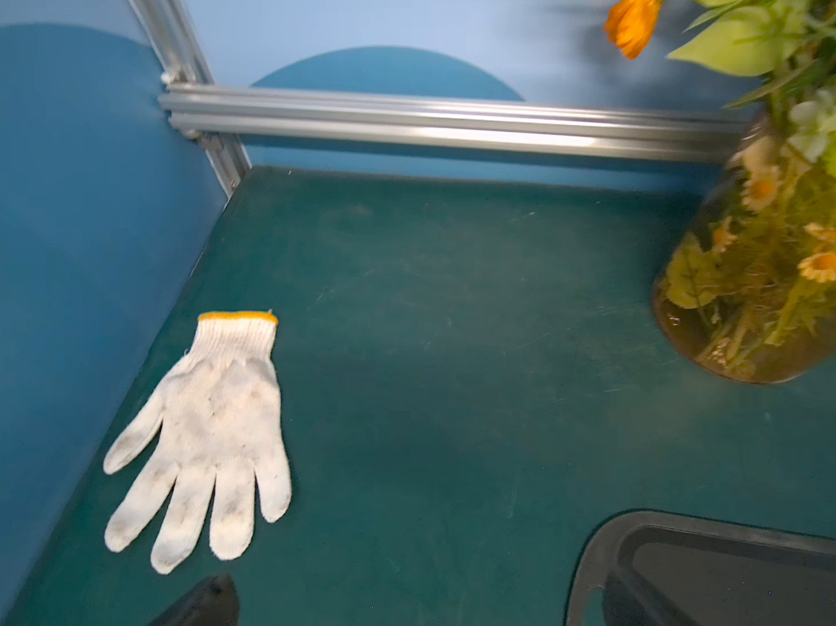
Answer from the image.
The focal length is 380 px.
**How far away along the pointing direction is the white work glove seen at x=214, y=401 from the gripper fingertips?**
20.6 cm

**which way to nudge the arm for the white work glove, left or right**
Left

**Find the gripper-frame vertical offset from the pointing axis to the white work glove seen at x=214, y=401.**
8.7 cm down

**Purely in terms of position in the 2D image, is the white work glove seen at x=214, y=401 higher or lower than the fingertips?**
Higher

